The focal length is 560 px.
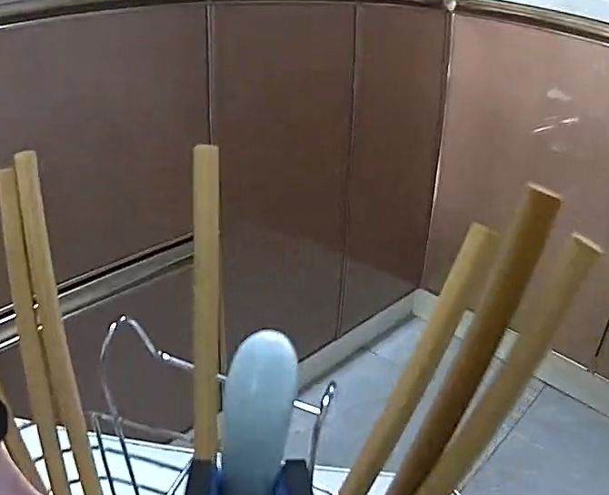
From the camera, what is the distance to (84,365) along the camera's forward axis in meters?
0.644

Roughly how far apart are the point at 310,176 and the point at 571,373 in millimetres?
699

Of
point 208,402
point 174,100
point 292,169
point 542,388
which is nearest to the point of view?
point 208,402

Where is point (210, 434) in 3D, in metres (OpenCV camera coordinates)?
(-0.029, 0.059, 0.167)

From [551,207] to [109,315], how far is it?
0.631 m

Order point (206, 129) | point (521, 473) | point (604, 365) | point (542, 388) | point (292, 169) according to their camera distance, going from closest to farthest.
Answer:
point (206, 129)
point (292, 169)
point (521, 473)
point (604, 365)
point (542, 388)

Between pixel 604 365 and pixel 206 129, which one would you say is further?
pixel 604 365

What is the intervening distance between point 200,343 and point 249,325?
0.708 m

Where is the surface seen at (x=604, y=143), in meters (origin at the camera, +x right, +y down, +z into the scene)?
(0.540, -0.202, 0.895)

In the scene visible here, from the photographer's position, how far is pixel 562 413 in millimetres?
1043

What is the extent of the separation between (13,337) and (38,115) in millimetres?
247

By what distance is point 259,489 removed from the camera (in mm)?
106

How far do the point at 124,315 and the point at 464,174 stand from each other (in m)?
0.757

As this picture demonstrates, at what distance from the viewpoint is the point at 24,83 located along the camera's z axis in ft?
1.583

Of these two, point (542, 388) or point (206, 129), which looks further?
point (542, 388)

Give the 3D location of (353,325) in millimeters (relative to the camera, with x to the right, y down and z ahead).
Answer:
(100, 156, 1125)

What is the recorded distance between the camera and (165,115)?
62.7cm

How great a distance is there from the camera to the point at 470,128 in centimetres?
108.2

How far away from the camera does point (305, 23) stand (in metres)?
0.745

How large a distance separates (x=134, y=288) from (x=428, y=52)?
2.304 ft

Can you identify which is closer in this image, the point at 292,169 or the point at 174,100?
the point at 174,100

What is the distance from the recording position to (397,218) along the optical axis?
111.2cm

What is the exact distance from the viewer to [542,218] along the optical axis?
0.316 ft
